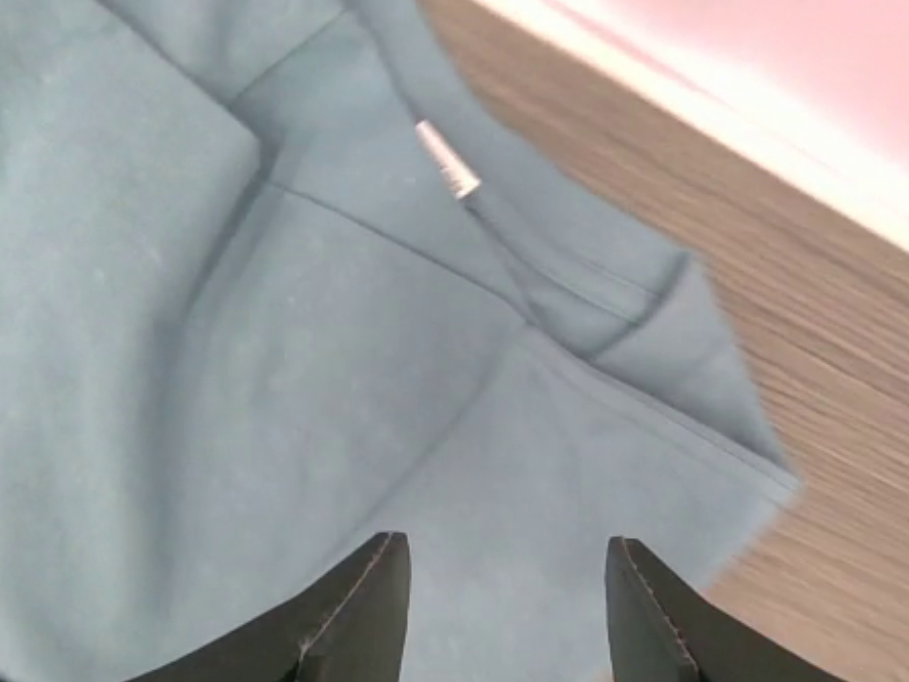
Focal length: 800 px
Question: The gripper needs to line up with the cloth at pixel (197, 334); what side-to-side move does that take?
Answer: Looks like 3.4 inches to the left.

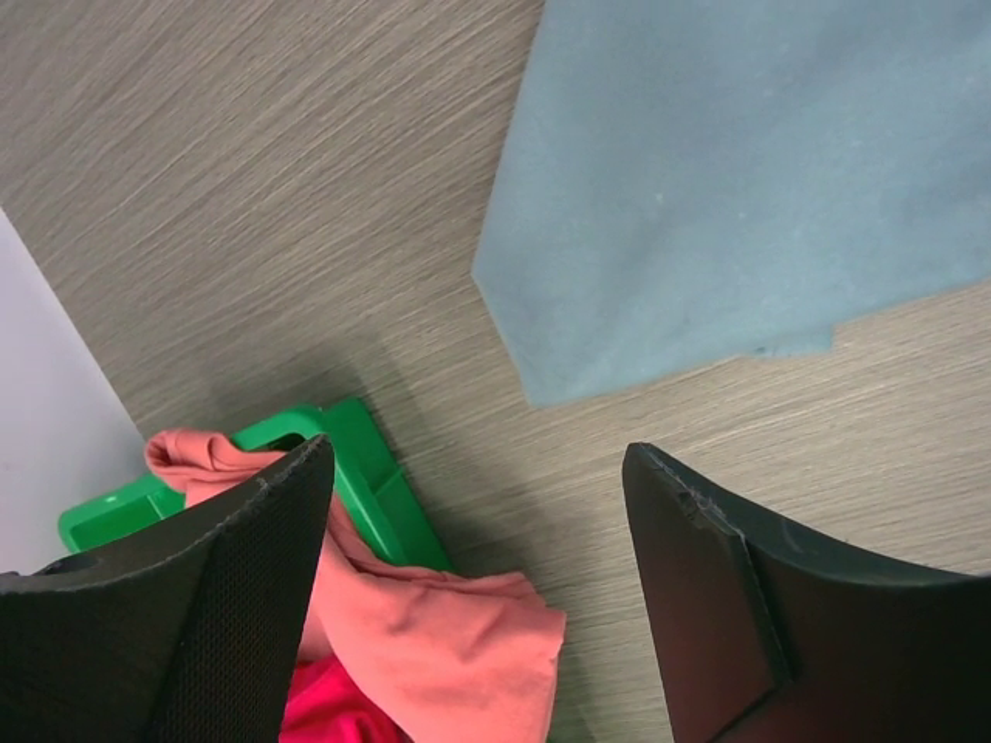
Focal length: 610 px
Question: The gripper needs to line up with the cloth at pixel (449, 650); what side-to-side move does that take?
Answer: Looks like 0.8 inches to the left.

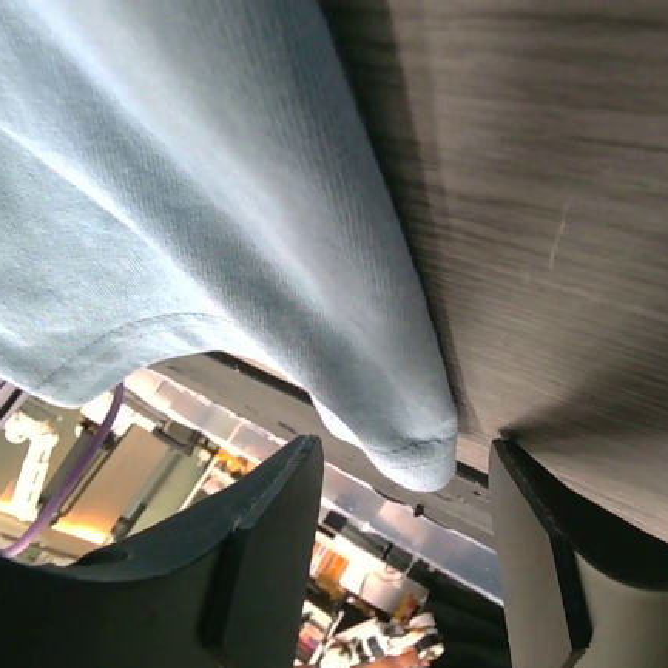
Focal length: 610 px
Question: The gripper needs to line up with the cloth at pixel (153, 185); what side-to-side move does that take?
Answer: Looks like 1.5 inches to the left.

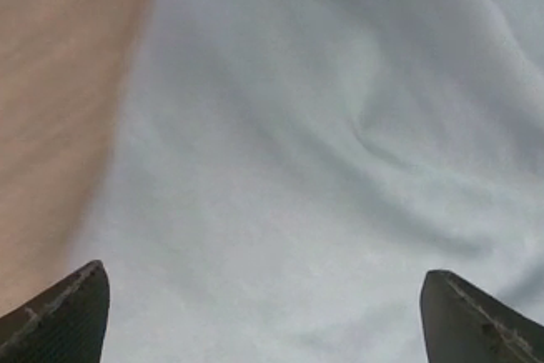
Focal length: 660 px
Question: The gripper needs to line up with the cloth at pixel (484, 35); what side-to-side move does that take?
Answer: Looks like 2.7 inches to the right.

